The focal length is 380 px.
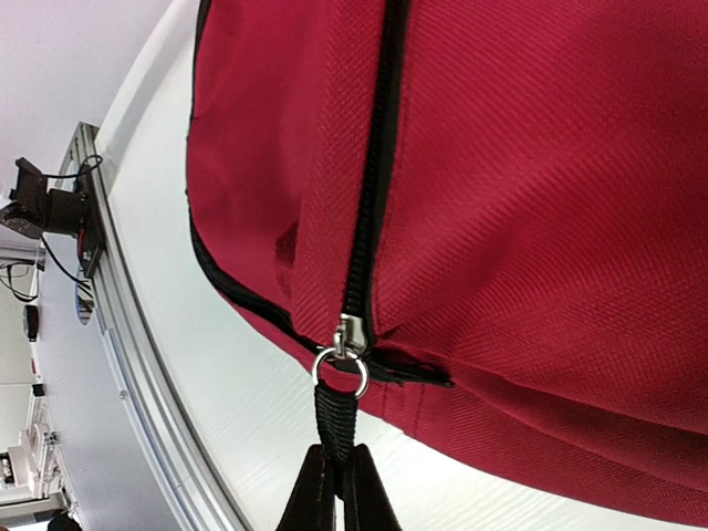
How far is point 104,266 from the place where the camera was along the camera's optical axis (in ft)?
1.375

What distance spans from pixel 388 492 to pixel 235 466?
0.142 metres

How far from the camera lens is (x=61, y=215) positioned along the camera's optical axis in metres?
0.424

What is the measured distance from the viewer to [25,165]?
0.363 metres

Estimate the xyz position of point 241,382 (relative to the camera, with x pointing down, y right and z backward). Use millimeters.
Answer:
(89, -80, -276)

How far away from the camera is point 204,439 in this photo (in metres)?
0.299

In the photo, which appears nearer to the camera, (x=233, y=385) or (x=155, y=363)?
(x=233, y=385)

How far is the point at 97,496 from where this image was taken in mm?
437

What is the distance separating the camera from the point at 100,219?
0.440m

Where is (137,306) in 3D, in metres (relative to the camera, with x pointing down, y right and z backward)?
(0.045, -0.229, -0.376)

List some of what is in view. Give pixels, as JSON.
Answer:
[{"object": "black zipper pull strap", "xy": [335, 425]}]

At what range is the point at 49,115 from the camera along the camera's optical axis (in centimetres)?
47.3

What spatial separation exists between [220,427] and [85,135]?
557 mm

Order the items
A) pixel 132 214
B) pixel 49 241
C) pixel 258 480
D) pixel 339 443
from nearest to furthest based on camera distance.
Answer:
pixel 339 443 → pixel 258 480 → pixel 132 214 → pixel 49 241

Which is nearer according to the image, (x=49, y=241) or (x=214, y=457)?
(x=214, y=457)

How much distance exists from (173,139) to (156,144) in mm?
40

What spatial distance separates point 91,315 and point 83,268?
0.066 metres

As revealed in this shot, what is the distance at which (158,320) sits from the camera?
349mm
